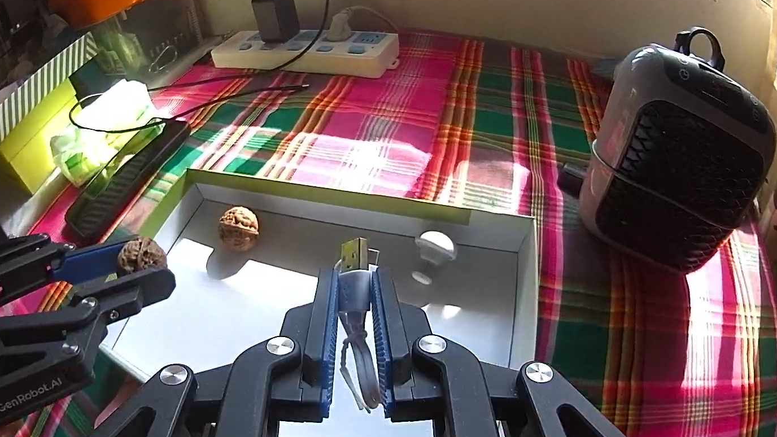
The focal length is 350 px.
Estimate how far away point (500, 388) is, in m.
0.066
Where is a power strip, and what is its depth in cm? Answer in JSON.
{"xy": [370, 52], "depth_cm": 36.1}
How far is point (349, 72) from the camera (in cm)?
37.4
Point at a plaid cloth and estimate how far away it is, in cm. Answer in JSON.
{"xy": [473, 123], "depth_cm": 29.7}
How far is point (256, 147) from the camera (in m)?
0.308
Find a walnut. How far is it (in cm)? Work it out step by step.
Position in the image: (238, 228)
Opposite edges: (238, 206), (238, 251)
Apparent span = 251 - 206 = 45 px
Real span ≈ 3.0 cm
Distance from the camera = focal length · real span / apparent span = 350 · 3.0 / 45 = 23.3 cm
